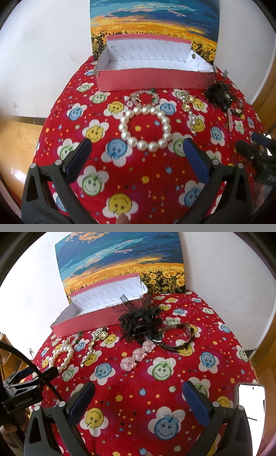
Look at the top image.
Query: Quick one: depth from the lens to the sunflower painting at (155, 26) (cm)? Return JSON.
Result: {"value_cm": 26.4}
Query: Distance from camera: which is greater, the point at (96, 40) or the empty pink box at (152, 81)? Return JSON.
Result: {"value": "point at (96, 40)"}
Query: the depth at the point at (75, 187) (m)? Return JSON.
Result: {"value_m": 0.088}
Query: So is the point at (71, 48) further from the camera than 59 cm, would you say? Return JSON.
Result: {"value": false}
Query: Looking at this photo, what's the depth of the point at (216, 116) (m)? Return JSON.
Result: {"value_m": 0.165}
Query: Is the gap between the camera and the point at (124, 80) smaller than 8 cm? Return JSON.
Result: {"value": false}
